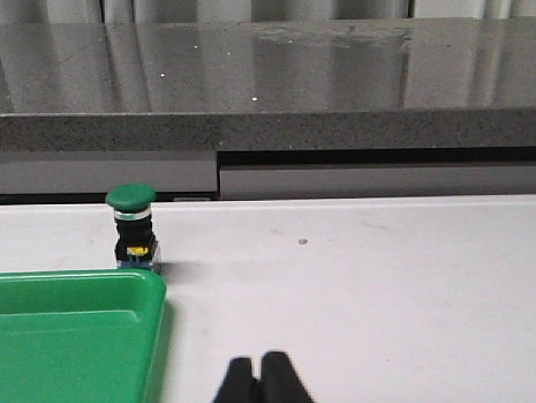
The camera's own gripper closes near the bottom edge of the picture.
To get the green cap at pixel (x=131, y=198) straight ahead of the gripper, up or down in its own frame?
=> down
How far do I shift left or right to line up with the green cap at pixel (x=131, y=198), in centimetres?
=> left: 9.8 cm
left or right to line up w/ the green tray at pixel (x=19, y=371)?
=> left
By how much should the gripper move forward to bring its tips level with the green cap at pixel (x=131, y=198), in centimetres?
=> 31.7 cm
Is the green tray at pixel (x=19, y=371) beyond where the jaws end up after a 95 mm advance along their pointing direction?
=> yes
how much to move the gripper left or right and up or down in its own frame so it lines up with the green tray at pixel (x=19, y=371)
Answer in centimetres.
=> left: 15.8 cm, down: 13.7 cm
